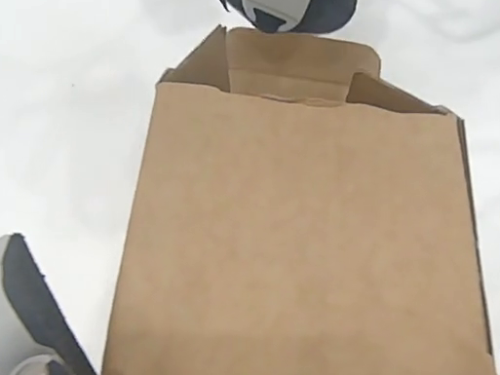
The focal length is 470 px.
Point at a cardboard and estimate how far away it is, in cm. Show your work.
Location: (299, 283)
Edges: (129, 224), (475, 243)
Size in the image = sqrt((475 - 129)^2 + (243 - 224)^2) = 347 px
True size: about 7.9 cm
Depth = focal length * true size / size in the image = 470 * 7.9 / 347 = 10.7 cm
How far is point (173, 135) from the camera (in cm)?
11.1
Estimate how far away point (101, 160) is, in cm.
20.0
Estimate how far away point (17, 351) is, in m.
0.082
